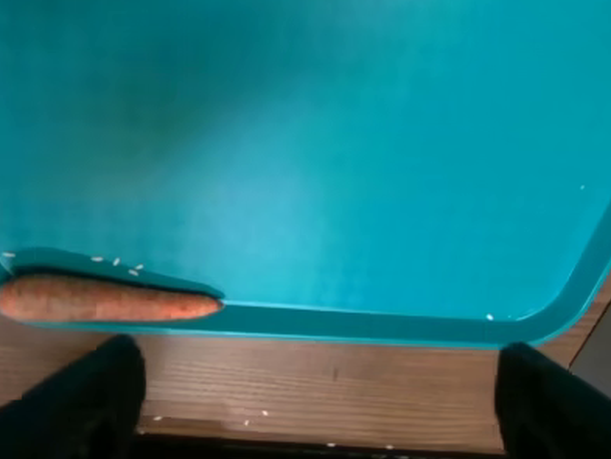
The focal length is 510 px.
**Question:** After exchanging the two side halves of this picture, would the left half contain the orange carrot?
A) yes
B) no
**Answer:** B) no

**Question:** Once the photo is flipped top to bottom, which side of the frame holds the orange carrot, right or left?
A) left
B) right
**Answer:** A) left

